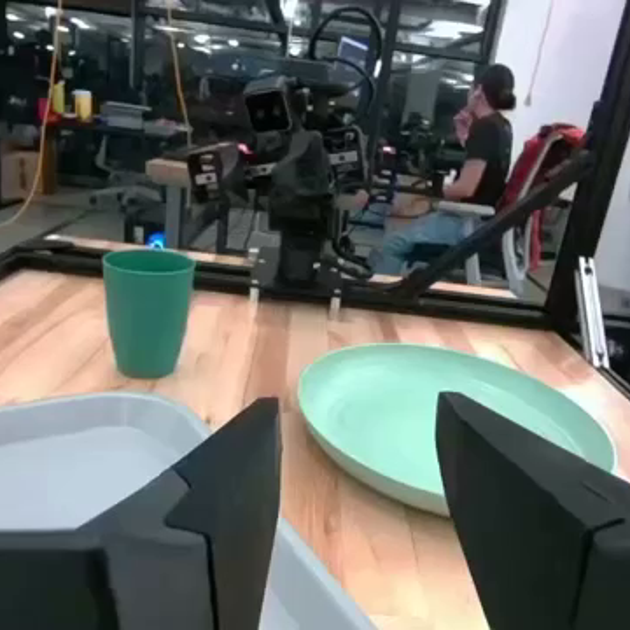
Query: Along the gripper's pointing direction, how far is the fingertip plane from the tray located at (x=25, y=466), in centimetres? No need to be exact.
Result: 22
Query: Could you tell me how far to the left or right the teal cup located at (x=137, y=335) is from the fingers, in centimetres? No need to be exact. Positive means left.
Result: 15
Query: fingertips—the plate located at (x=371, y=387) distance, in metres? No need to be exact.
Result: 0.42
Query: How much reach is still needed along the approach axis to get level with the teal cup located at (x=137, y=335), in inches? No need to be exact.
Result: 14
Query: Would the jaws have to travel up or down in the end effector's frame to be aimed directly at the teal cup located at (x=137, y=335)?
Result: down
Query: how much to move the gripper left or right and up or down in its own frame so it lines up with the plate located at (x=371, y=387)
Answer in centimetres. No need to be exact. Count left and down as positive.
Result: (-5, 18)
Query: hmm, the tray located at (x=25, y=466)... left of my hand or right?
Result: left
